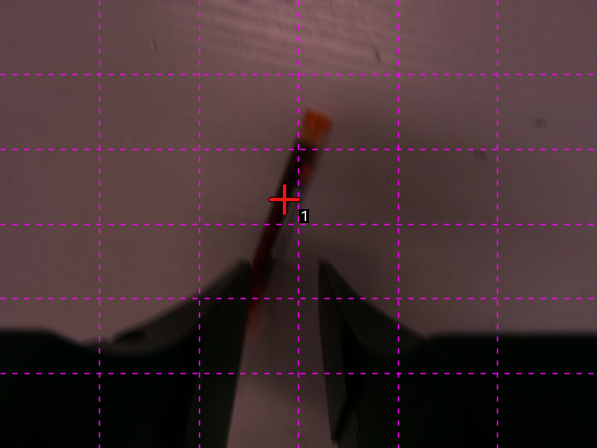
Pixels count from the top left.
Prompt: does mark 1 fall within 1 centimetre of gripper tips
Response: No.

